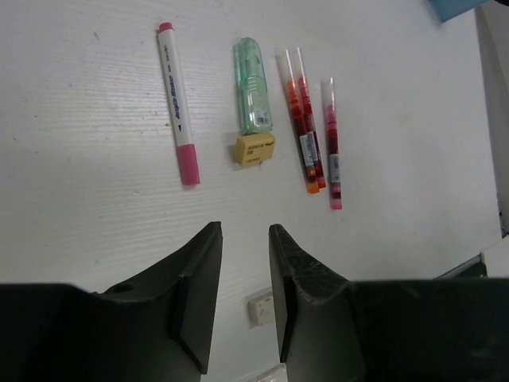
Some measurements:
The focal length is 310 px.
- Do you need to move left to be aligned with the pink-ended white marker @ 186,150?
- Yes.
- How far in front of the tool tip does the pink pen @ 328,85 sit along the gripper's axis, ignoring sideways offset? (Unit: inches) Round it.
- About 9 inches, forward only.
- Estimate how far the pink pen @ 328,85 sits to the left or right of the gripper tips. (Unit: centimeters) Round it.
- Something like 8 centimeters right.
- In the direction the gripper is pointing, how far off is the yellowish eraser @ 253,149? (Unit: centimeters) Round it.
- Still 11 centimeters.
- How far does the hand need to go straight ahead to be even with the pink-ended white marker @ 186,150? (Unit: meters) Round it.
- 0.09 meters forward.
